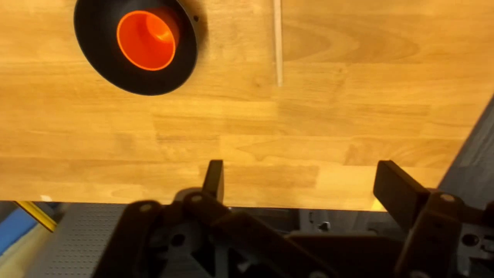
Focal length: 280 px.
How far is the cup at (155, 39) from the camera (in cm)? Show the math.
Physical span ≈ 9.2 cm
Endpoints: (118, 43), (179, 37)
Apparent span = √((179 - 118)² + (43 - 37)²) = 61 px
Distance from the camera = focal length · physical span / apparent span = 280 · 9.2 / 61 = 42.2 cm
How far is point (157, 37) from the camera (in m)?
0.46
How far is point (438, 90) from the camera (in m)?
0.50
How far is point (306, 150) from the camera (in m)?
0.59
